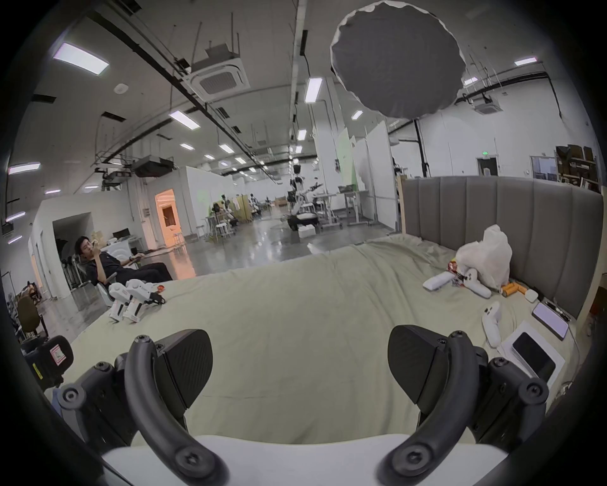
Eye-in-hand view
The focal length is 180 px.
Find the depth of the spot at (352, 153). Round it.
342 centimetres

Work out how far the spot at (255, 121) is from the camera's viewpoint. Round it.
605 centimetres

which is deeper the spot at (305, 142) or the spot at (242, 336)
The spot at (305, 142)

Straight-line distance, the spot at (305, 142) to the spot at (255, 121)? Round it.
228 centimetres

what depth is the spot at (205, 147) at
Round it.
614 centimetres

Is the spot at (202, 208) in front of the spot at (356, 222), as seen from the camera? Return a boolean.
False

